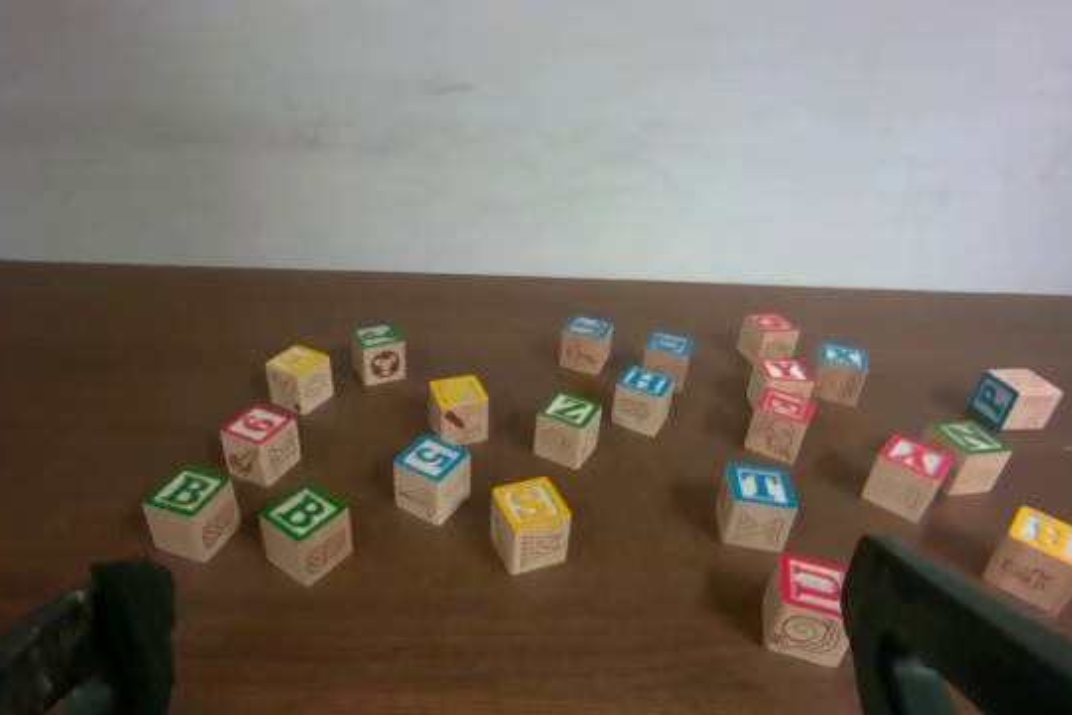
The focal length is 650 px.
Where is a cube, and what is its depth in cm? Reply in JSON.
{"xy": [191, 507], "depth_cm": 29.7}
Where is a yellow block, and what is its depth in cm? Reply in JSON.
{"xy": [531, 503], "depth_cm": 30.8}
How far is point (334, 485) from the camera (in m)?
0.357
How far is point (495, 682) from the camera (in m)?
0.260
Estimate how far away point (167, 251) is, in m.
0.614
